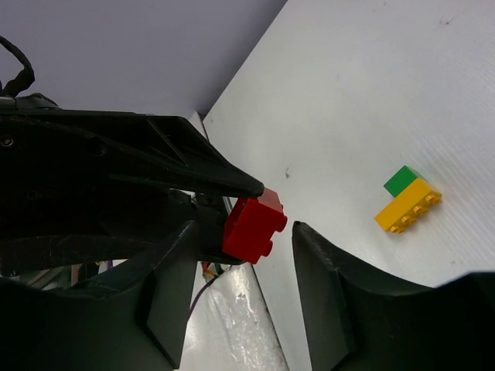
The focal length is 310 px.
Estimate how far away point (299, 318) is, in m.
0.420
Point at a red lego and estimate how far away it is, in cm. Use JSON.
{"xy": [255, 218], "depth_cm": 14.7}
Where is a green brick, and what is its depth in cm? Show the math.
Pixel: (406, 175)
Edges: (389, 192), (414, 171)
Apparent size = √((414 - 389)² + (192 - 171)²) = 33 px
Physical size ≈ 3.3 cm
Distance from the camera = focal length · physical size / apparent size = 310 · 3.3 / 33 = 31.0 cm
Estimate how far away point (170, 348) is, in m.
0.096
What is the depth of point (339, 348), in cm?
7.1
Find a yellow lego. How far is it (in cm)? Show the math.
Pixel: (413, 202)
Edges: (384, 229), (430, 187)
Apparent size = √((430 - 384)² + (229 - 187)²) = 62 px
Physical size ≈ 6.2 cm
Distance from the camera = focal length · physical size / apparent size = 310 · 6.2 / 62 = 31.0 cm
